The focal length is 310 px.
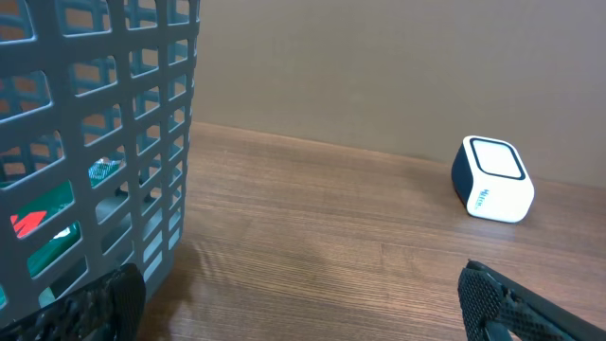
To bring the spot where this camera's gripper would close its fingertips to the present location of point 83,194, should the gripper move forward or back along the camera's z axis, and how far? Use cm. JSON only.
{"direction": "forward", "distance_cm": 4.7}

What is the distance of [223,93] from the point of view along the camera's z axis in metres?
0.612

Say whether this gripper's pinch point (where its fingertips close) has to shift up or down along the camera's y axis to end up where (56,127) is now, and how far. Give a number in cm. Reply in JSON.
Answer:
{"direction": "up", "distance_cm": 5.0}

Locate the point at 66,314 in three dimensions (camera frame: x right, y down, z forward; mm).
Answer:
(-52, 31, 66)

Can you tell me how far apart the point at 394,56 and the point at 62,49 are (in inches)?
20.44

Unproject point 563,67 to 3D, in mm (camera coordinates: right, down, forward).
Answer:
(440, -175, 514)

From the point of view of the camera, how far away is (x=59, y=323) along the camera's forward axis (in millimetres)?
64

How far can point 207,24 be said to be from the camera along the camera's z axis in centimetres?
55.1

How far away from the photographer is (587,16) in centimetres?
47.6

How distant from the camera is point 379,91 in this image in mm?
573

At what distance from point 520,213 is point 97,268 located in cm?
51.6

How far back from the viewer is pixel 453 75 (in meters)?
0.543

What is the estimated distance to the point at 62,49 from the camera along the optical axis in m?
0.111

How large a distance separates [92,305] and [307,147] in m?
0.539

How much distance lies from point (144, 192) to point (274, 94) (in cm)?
43.3

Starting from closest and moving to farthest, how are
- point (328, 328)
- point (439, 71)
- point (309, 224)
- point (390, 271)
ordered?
1. point (328, 328)
2. point (390, 271)
3. point (309, 224)
4. point (439, 71)

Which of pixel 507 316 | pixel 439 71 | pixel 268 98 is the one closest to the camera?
pixel 507 316

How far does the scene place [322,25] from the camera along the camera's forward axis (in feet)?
1.735

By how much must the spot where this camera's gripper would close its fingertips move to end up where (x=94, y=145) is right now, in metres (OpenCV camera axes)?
(-0.095, -0.045, 0.044)

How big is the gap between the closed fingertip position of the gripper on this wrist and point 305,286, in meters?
0.232

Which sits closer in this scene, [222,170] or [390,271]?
[390,271]

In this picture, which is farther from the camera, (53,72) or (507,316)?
(53,72)

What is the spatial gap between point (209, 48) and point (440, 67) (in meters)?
0.422

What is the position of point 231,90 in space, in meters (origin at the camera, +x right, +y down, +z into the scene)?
(-0.143, -0.159, 0.607)

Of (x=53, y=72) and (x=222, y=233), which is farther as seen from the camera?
(x=222, y=233)

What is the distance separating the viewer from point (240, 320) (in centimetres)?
26.9

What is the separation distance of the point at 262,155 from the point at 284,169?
0.057 m
